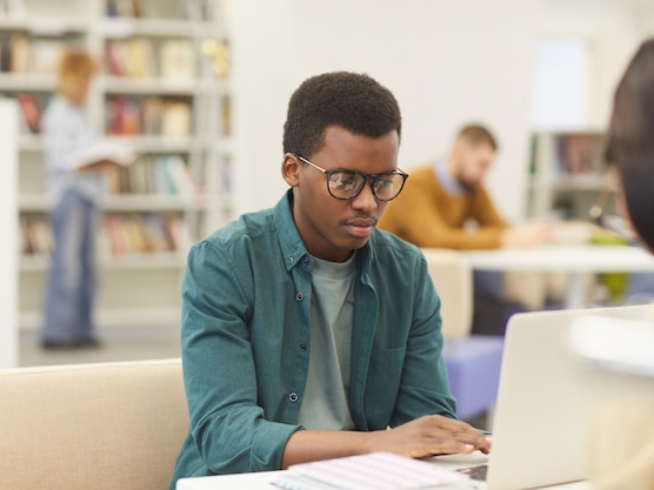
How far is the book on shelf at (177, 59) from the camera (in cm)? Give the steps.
Opposite edges: (177, 39), (177, 79)
True size: about 26.3 cm
Size in the image = 79 - 39 = 40 px
Focal length: about 1130 px
Depth = focal length * true size / size in the image = 1130 * 26.3 / 40 = 743.0 cm
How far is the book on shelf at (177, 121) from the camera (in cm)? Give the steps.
Opposite edges: (175, 101), (175, 136)
True size: about 23.0 cm
Size in the image = 136 - 101 = 35 px
Depth = focal length * true size / size in the image = 1130 * 23.0 / 35 = 742.6 cm
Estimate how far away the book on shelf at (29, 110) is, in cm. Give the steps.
Opposite edges: (26, 93), (36, 133)
True size: about 25.8 cm
Size in the image = sqrt((36 - 26)^2 + (133 - 93)^2) = 41 px
Depth = focal length * true size / size in the image = 1130 * 25.8 / 41 = 711.1 cm
